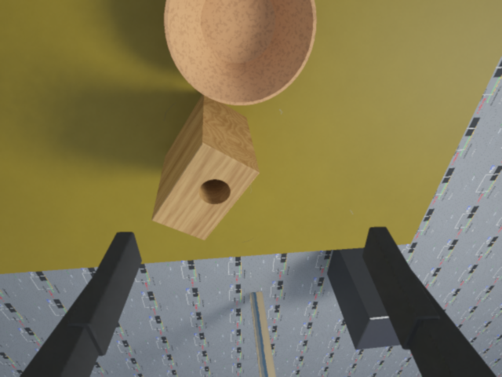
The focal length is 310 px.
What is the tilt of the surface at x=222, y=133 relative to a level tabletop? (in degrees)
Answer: 90
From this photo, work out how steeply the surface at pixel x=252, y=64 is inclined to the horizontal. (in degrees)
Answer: 55
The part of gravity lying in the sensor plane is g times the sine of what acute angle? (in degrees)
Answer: 38
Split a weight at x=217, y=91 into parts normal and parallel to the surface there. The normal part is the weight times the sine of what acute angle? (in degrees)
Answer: 30
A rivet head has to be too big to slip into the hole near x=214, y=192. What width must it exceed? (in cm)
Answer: 1.9
